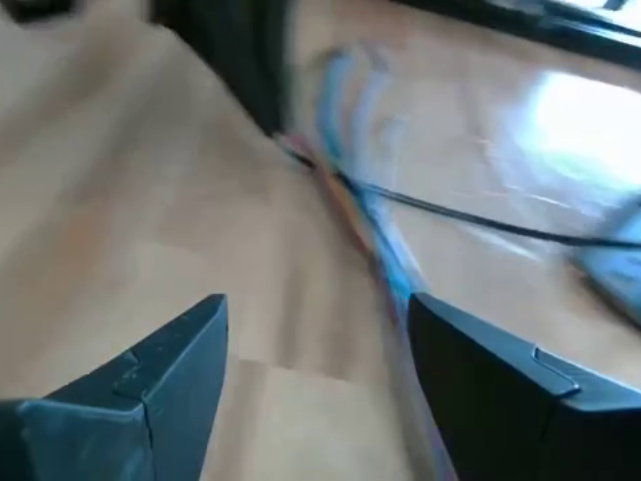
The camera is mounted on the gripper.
Prompt: What's the range from the camera to the point at x=182, y=432? Reply in plain English.
Response: Depth: 2.7 inches.

Prompt: Checking: how far is the point at x=199, y=404 from my camera right now? Reply in plain English.
Response: The point at x=199, y=404 sits about 3.1 inches away.

Prompt: What depth would a depth sensor at the camera report for the point at x=195, y=140? Reply in plain English.
Response: Around 8.5 inches.

Prompt: Tell me the distance between the camera and the point at x=448, y=219. Reply in plain English.
Response: It's about 8.9 inches away.

Prompt: From the camera, how far is the point at x=184, y=218? Reply in plain English.
Response: Approximately 7.1 inches.

Prompt: How far is it from the point at x=184, y=218 over to the point at x=351, y=384? Reply in plain English.
Response: approx 3.8 inches

Prompt: What's the distance to the point at x=512, y=42 from the camera position? Reply in plain English.
Response: Around 16.7 inches.

